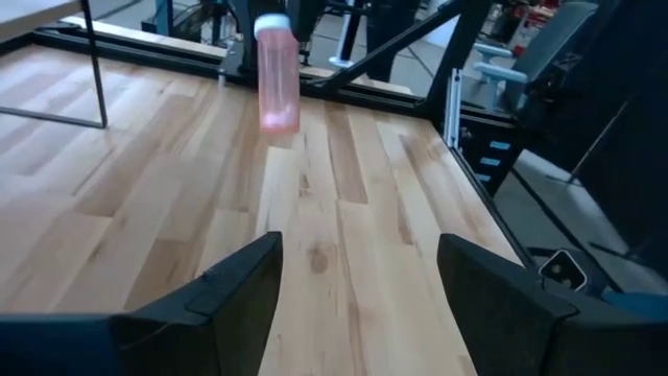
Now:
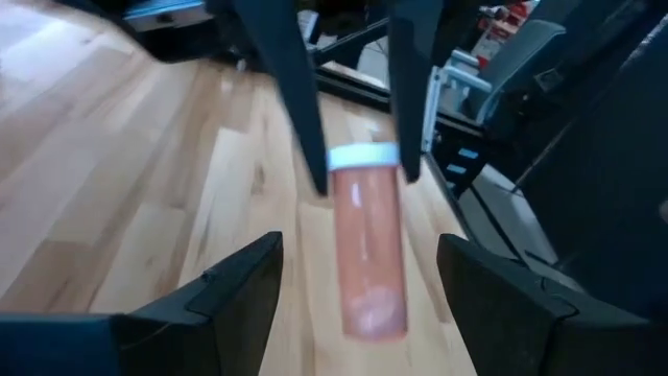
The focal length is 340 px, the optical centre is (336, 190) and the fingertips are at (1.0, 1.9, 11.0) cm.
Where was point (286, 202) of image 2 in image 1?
[328, 200]
